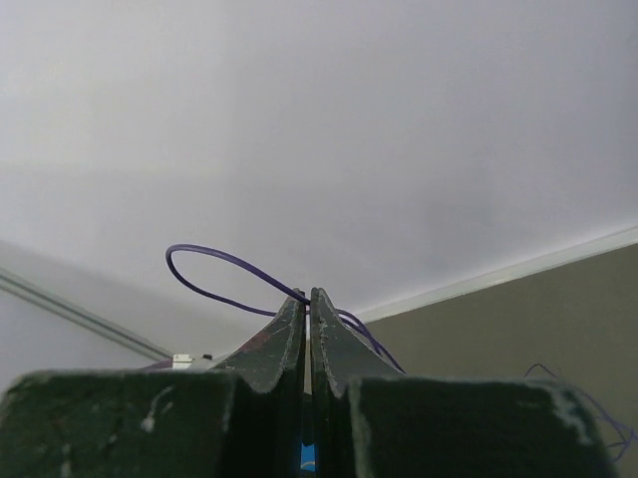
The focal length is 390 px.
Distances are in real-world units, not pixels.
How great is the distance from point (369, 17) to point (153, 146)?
0.345m

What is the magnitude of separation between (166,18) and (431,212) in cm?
42.5

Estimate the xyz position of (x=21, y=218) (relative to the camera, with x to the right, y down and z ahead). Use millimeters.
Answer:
(-557, -44, 723)

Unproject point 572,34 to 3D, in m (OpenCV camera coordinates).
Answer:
(0.256, -0.210, 0.389)

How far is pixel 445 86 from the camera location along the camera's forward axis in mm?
444

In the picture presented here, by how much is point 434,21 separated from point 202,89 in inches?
10.98

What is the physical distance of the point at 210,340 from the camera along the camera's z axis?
1.007 m

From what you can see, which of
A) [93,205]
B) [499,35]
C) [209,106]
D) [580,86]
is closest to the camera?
[499,35]

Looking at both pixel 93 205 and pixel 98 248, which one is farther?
pixel 98 248

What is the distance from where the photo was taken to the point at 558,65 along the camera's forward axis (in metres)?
0.412

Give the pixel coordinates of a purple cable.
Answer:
(243, 264)

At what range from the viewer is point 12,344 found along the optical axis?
84.0cm

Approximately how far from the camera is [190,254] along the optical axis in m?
0.741

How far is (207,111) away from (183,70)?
0.056 metres

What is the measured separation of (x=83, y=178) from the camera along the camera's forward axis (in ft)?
2.051

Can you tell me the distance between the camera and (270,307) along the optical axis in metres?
0.848

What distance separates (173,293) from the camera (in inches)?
33.69

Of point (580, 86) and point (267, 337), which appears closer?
point (267, 337)
